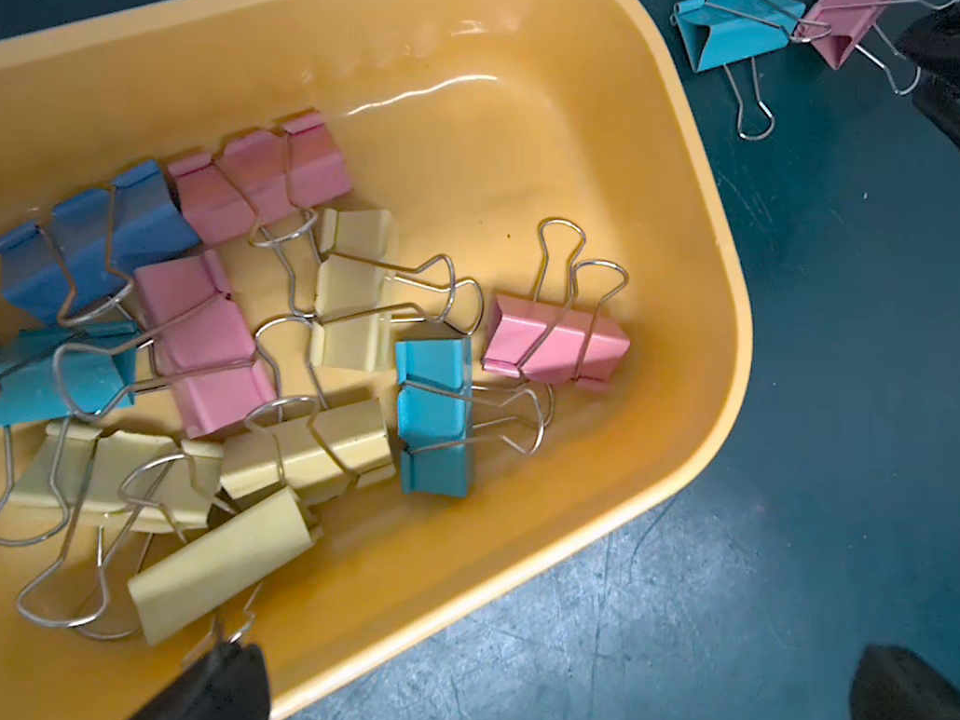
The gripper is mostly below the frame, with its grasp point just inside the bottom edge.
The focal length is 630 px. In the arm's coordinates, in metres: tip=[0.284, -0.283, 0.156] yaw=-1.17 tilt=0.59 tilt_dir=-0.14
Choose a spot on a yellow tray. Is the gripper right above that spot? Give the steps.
Yellow tray: at (473, 52)
Where the gripper would land: (444, 498)
Error right in the image: about 0.011 m
Error up in the image: about 0.147 m
Image right, in the arm's axes = (cos(yaw), sin(yaw)) = (cos(-1.17), sin(-1.17)) = (0.390, -0.921)
Image up, in the arm's axes = (-sin(yaw), cos(yaw)) = (0.921, 0.390)
Move = error right * image right + error up * image up = 0.011 * (0.390, -0.921) + 0.147 * (0.921, 0.390) = (0.140, 0.047) m
Target = tip + move = (0.284, -0.283) + (0.140, 0.047) = (0.424, -0.236) m
Distance to move = sqrt(0.140^2 + 0.047^2) = 0.148 m
Lined up (within 0.02 m)? 0.148 >= 0.02, so no
